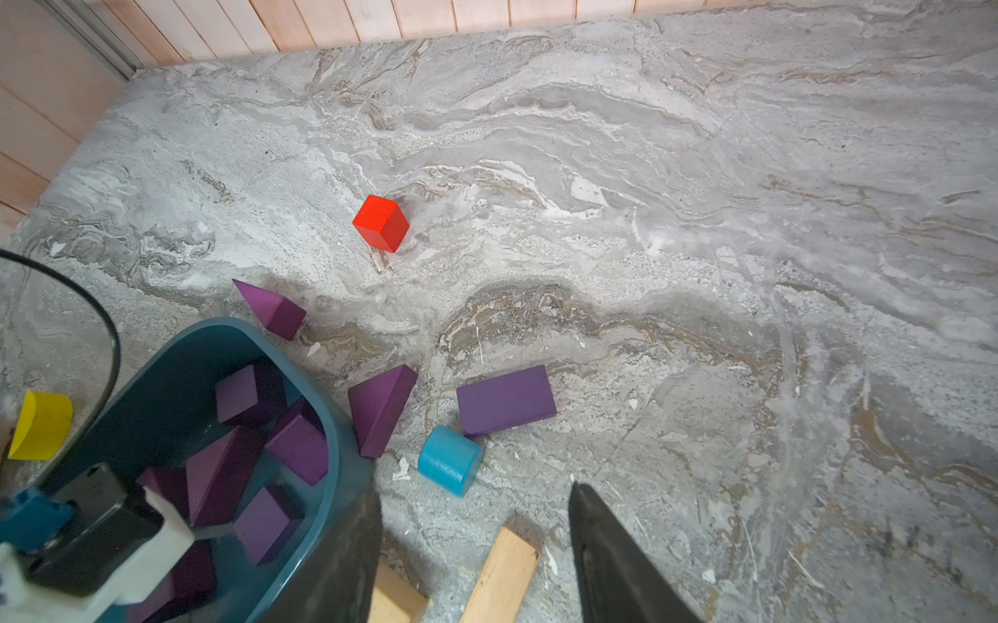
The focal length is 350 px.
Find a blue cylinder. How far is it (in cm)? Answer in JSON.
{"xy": [451, 458], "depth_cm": 20.3}
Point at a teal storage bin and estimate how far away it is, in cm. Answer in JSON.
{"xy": [335, 420], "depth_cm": 19.3}
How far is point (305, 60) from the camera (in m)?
0.468
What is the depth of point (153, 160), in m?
0.451
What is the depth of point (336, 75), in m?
0.438
